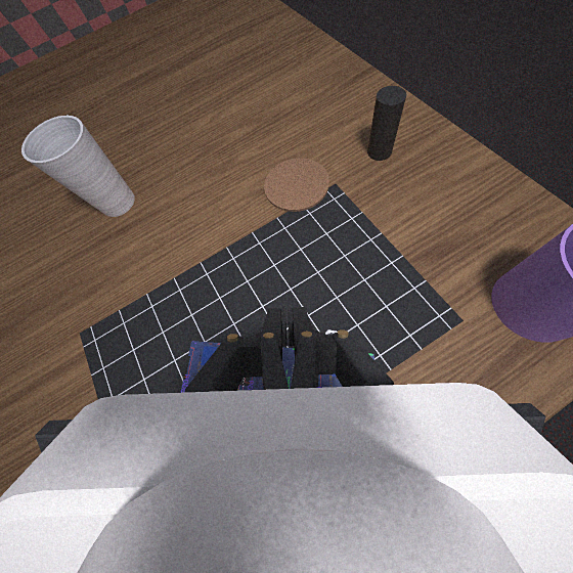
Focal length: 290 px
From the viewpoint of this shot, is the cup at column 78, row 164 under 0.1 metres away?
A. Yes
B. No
B. No
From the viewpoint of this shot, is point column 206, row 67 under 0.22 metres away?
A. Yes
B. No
B. No
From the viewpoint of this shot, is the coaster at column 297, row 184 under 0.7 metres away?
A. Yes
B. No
A. Yes
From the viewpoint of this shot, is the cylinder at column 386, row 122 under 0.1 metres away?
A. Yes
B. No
B. No
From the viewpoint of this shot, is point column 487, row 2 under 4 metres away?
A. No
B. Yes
B. Yes
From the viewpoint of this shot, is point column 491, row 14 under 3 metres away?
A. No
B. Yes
B. Yes
